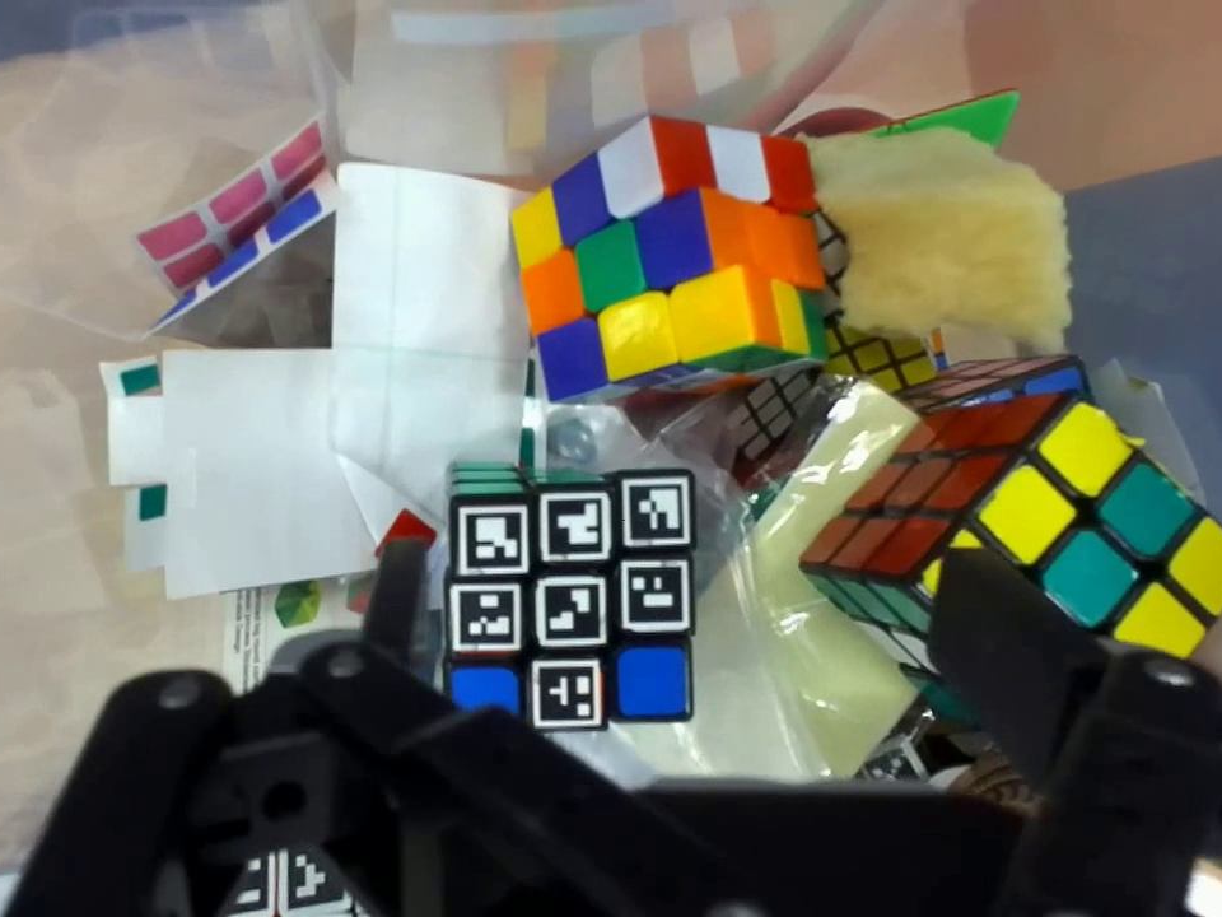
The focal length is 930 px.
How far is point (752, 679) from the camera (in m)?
0.233
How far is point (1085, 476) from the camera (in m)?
0.189
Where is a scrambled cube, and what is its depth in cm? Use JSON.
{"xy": [979, 380], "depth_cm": 25.5}
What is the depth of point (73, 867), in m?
0.082
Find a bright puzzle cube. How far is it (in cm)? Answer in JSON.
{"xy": [668, 237], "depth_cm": 21.1}
